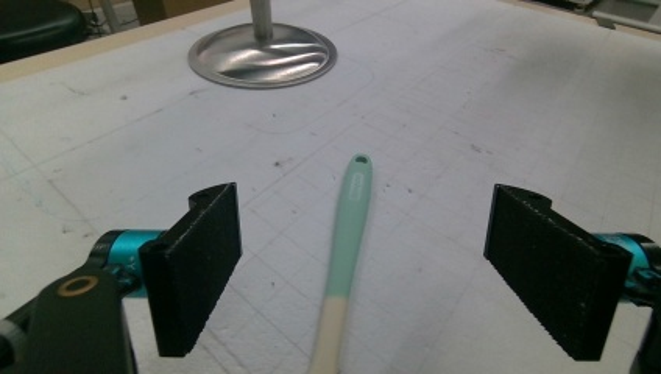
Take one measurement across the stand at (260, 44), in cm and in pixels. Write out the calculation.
True size ~ 14.5 cm
Edges: (194, 44), (332, 44)
Size in pixels = 332 - 194 = 138 px
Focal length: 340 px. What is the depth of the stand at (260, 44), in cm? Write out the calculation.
Distance from the camera = focal length * true size / size in pixels = 340 * 14.5 / 138 = 35.7 cm
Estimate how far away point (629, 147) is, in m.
0.266
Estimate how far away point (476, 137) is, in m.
0.263
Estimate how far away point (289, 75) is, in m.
0.311
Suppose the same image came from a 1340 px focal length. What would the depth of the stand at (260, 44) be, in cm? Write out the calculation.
Distance from the camera = focal length * true size / size in pixels = 1340 * 14.5 / 138 = 140.8 cm
